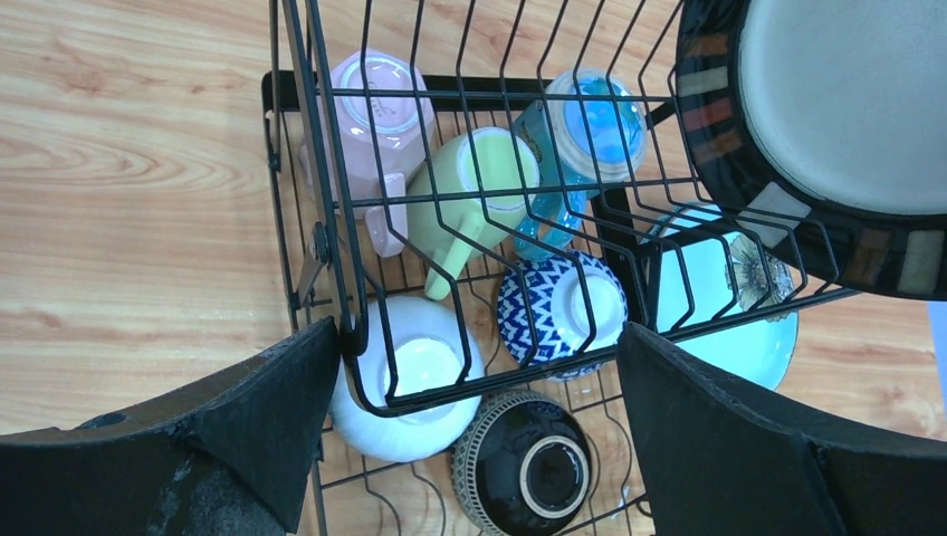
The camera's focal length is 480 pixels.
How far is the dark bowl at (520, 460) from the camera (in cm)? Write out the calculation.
Physical span: about 10.1 cm
Opposite edges: (451, 462), (590, 462)
Apparent span = 590 - 451 = 139 px
Distance = focal length * physical span / apparent span = 480 * 10.1 / 139 = 34.9 cm
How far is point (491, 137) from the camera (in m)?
0.316
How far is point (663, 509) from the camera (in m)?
0.111
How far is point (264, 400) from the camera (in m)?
0.095
